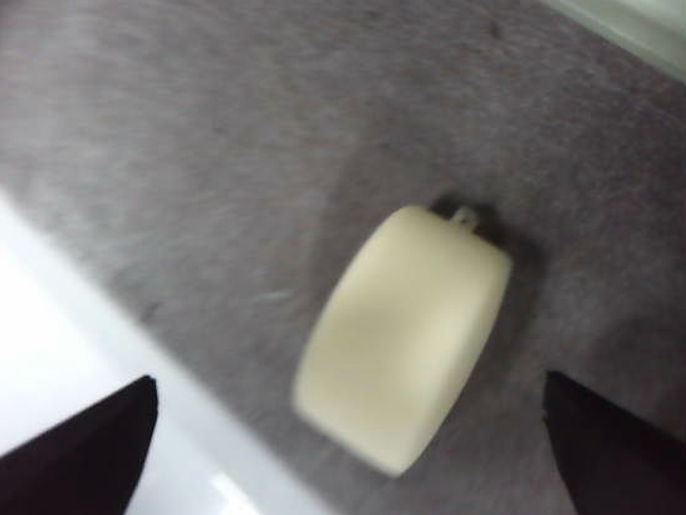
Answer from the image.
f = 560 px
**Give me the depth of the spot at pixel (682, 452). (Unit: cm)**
Approx. 8.6 centimetres.

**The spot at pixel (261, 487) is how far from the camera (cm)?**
Approx. 18.4 centimetres.

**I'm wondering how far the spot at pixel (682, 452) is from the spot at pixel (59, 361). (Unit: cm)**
Approx. 20.5 centimetres.

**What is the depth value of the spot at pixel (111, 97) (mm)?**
Approx. 204 millimetres.

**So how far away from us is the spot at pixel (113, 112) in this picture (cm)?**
Approx. 20.4 centimetres.

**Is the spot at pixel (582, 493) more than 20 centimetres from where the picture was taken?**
No.

